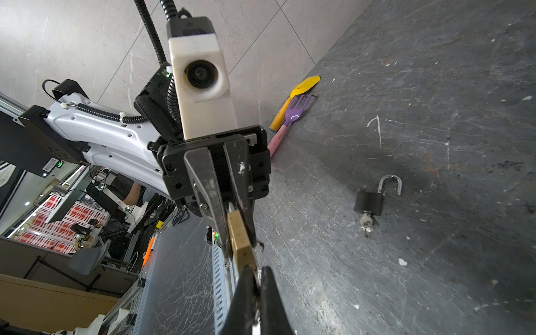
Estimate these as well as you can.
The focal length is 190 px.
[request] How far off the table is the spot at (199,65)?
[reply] 26.9 centimeters
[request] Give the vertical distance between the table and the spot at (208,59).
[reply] 26.8 centimeters
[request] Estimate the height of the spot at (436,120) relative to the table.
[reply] 0.0 centimeters
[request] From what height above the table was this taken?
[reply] 27.4 centimeters
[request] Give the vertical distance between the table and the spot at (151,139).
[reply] 25.8 centimeters
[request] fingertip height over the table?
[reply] 20.0 centimeters
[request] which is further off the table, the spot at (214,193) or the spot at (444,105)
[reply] the spot at (214,193)
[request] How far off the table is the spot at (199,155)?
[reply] 23.3 centimeters
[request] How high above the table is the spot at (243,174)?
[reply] 20.6 centimeters
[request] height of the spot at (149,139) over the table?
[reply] 26.1 centimeters
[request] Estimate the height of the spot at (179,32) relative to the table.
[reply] 28.8 centimeters
